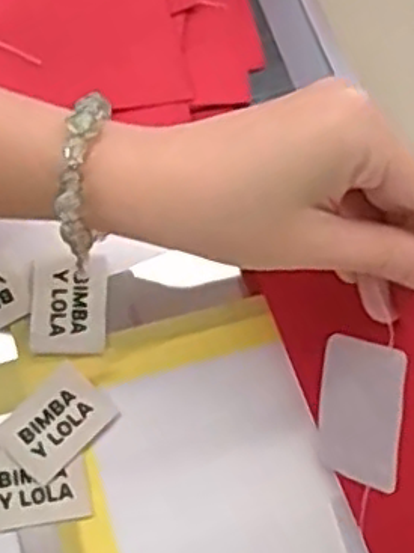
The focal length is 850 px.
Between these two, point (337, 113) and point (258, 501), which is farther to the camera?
point (258, 501)

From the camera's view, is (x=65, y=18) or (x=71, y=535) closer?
(x=71, y=535)

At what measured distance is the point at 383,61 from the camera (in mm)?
451

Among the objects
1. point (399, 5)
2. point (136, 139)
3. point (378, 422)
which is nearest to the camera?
point (136, 139)

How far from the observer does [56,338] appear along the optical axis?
39.1 centimetres

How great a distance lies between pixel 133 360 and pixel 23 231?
8.3 centimetres

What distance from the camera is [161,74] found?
1.422 ft

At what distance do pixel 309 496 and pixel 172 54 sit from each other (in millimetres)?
229

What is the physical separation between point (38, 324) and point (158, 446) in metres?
0.080

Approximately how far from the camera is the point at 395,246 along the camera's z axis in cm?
29.9

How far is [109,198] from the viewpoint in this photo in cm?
29.8

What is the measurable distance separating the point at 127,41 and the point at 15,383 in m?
0.178

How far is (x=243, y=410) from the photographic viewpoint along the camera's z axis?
38.6 cm

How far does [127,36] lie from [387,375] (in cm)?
21.4

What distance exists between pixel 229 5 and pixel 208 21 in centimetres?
1.6

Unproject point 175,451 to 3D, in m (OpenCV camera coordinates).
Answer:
(-0.015, 0.080, 0.384)

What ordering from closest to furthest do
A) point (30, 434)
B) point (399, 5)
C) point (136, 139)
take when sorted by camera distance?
point (136, 139) < point (30, 434) < point (399, 5)

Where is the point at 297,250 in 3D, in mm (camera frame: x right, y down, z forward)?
(31, -9, 297)

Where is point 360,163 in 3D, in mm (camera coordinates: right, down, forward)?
(50, -36, 282)

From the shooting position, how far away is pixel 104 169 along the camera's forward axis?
0.974ft

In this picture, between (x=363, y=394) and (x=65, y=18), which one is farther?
(x=65, y=18)

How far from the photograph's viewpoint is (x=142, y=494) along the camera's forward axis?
1.249 ft

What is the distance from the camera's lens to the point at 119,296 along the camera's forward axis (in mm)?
403
